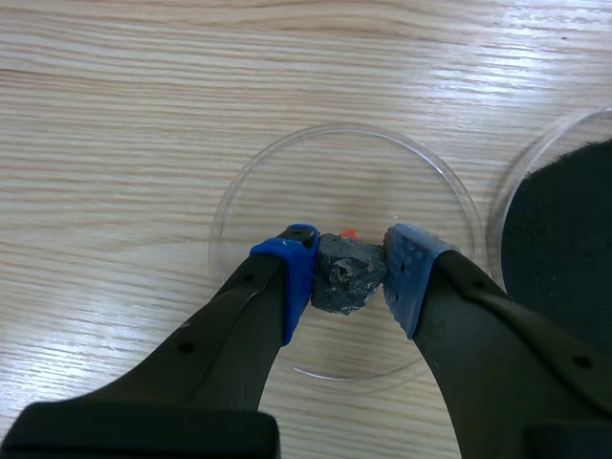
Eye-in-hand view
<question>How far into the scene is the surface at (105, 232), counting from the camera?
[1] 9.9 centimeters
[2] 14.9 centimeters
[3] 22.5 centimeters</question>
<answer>2</answer>
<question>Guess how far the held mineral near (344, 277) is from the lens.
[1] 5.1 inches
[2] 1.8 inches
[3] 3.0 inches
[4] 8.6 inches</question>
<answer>1</answer>
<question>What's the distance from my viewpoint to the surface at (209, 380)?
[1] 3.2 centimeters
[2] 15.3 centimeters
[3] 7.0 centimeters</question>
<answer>3</answer>
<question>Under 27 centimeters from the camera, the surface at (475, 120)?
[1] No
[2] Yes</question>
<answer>2</answer>
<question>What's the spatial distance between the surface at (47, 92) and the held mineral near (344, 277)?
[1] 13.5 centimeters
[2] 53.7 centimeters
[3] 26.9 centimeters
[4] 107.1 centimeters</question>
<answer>1</answer>
